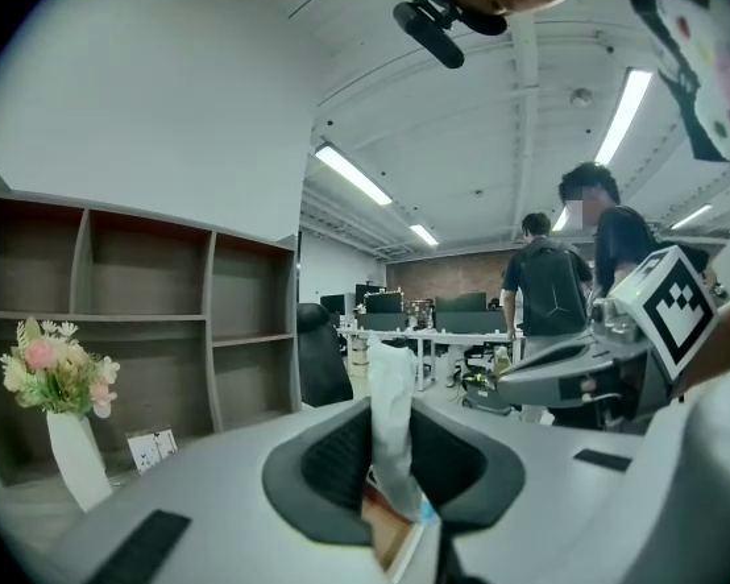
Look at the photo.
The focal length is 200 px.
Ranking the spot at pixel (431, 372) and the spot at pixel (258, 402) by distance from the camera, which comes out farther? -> spot at pixel (431, 372)
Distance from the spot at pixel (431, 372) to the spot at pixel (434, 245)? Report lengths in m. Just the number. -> 3.20
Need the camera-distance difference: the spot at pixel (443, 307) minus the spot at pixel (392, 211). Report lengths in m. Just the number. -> -0.95
